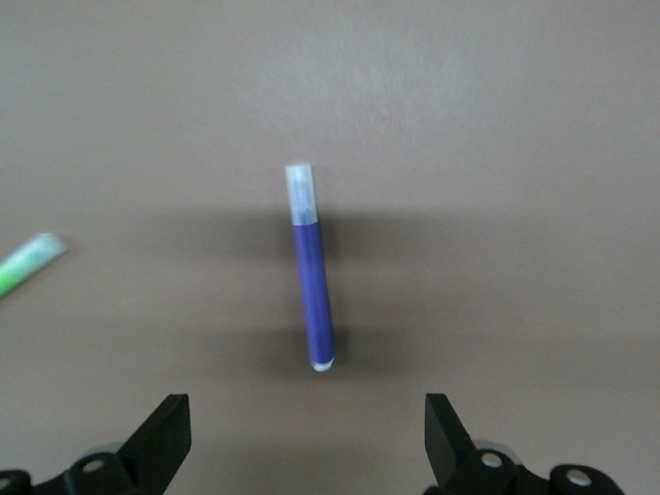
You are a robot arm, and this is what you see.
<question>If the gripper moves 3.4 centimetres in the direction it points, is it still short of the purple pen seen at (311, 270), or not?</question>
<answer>Yep.</answer>
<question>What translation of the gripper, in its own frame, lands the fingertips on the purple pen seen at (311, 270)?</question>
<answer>0.3 centimetres left, then 4.4 centimetres up, then 8.5 centimetres forward.</answer>
